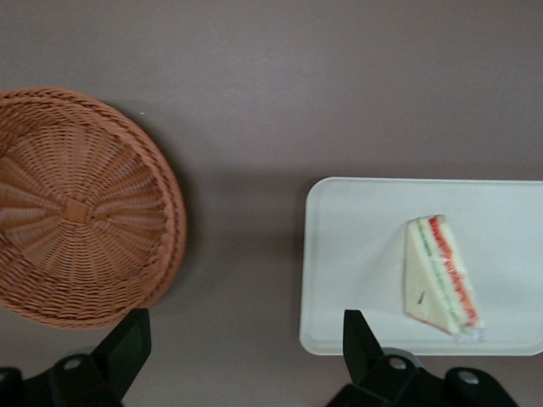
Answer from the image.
distance from pixel (262, 175) to pixel (170, 263) (cm) ... 15.7
pixel (375, 381) observed depth (cm) ... 9.4
depth difference (pixel (519, 234) farther than pixel (242, 28)) (cm) ... 6.9
distance between pixel (519, 234) and pixel (213, 348) (cm) ... 46.4
camera-to-pixel (262, 175) distance (cm) ... 42.5
pixel (213, 348) range from camera (cm) ... 49.0
pixel (170, 263) depth (from camera) (cm) ... 39.4
